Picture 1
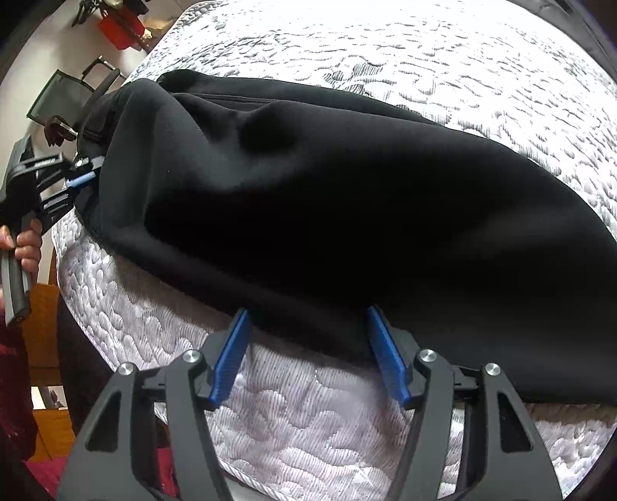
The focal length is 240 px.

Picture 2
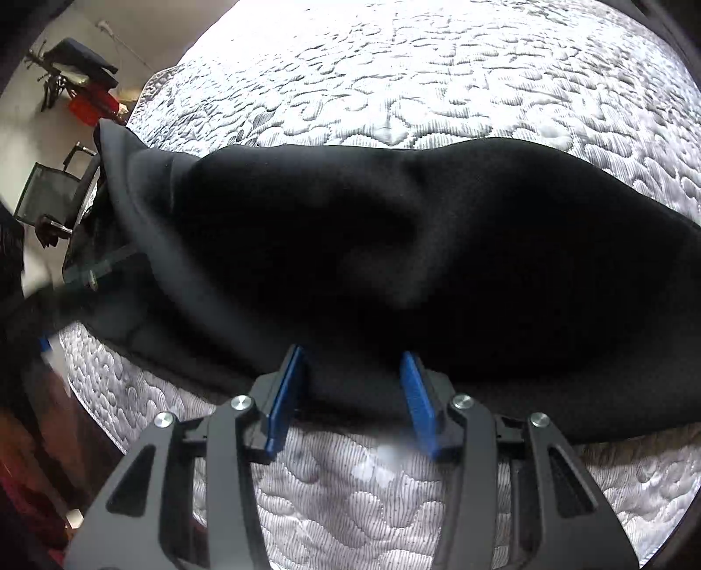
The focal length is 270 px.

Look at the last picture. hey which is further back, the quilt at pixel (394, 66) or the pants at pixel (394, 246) Of the two, the quilt at pixel (394, 66) and the pants at pixel (394, 246), the farther is the quilt.
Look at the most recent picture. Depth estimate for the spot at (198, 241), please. The z-distance from the camera to the spot at (198, 241) is 13.6 centimeters.
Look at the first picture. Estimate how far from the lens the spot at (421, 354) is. The spot at (421, 354) has a depth from the camera of 7.3 centimeters.
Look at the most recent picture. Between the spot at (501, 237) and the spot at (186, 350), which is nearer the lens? Measured from the camera, the closer of the spot at (186, 350) and the spot at (501, 237) is the spot at (501, 237).
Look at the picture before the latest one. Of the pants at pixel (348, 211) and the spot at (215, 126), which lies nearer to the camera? The pants at pixel (348, 211) and the spot at (215, 126) differ in depth, and the closer of them is the pants at pixel (348, 211).
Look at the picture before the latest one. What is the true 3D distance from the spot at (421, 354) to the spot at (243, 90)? In the real scene, the spot at (421, 354) and the spot at (243, 90) are separated by 21.5 centimeters, point to point.
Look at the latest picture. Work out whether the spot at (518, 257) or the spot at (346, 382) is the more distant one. Comparing how far the spot at (518, 257) and the spot at (346, 382) are from the camera, the farther is the spot at (346, 382).
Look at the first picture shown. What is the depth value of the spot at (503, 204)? The spot at (503, 204) appears at a camera distance of 9.0 centimeters.
